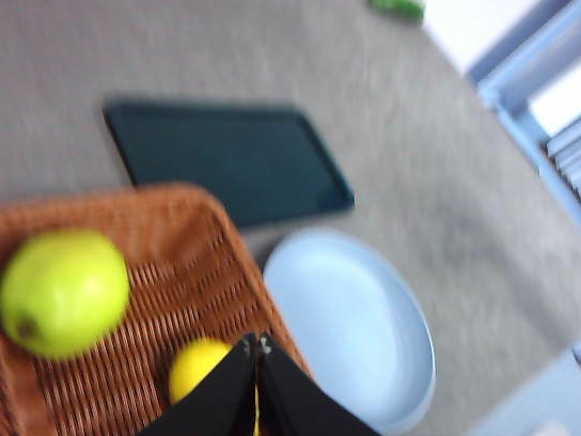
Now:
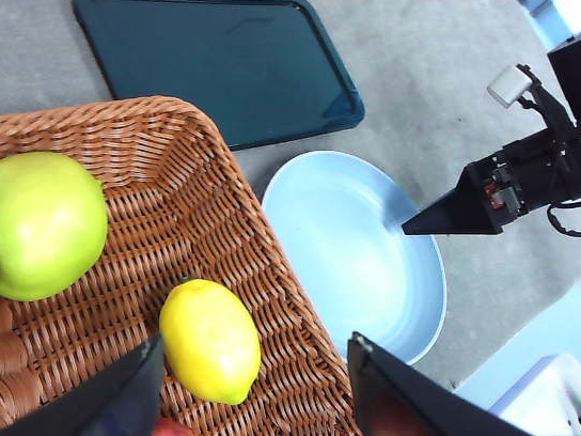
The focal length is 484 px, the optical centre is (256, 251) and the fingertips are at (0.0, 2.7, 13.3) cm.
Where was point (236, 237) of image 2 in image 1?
[240, 305]
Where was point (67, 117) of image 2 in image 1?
[99, 203]
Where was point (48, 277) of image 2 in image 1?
[75, 336]
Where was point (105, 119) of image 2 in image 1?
[130, 205]
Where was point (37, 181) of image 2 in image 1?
[73, 254]
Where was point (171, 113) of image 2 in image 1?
[186, 200]
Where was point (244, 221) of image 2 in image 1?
[247, 291]
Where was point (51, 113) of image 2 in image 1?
[85, 200]
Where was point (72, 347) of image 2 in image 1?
[87, 402]
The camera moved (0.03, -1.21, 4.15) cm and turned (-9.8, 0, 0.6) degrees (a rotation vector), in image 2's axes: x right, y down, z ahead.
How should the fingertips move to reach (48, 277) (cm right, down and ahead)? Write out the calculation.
Same point in image 1: (75, 336)
Lens distortion: small
Without the rotation = (75, 336) rotated by (9.8, 0, -0.6) degrees = (78, 254)
Parallax in x = 78 - 48 = 30 px
Pixels from centre = 78 - 256 = -178 px
Depth = (focal length · move right - pixels from centre · move ahead) / parallax = (484 · 0.03 - (-178) · 4.15) / 30 = (14.52 - (-738.7)) / 30 = 753.22 / 30 = 25.1 cm
Right of the camera = (x - centre x) · depth / focal length = (48 - 256) · 25.1 / 484 = -10.8 cm
Down from the camera = (y - centre y) · depth / focal length = (277 - 251) · 25.1 / 484 = 1.3 cm
From the fingertips = (right, down, depth) - fingertips = (-10.8, 1.3, 25.1) - (0.0, 2.7, 13.3) = (-10.8, -1.4, 11.8) cm
Between the fingers? no
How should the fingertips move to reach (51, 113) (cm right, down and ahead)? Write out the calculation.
Same point in image 1: (85, 200)
Lens distortion: small
Without the rotation = (85, 200) rotated by (9.8, 0, -0.6) degrees = (78, 116)
Parallax in x = 78 - 51 = 27 px
Pixels from centre = 78 - 256 = -178 px
Depth = (focal length · move right - pixels from centre · move ahead) / parallax = (484 · 0.03 - (-178) · 4.15) / 27 = (14.52 - (-738.7)) / 27 = 753.22 / 27 = 27.9 cm
Right of the camera = (x - centre x) · depth / focal length = (51 - 256) · 27.9 / 484 = -11.8 cm
Down from the camera = (y - centre y) · depth / focal length = (113 - 251) · 27.9 / 484 = -8.0 cm
From the fingertips = (right, down, depth) - fingertips = (-11.8, -8.0, 27.9) - (0.0, 2.7, 13.3) = (-11.8, -10.7, 14.6) cm
Between the fingers? no
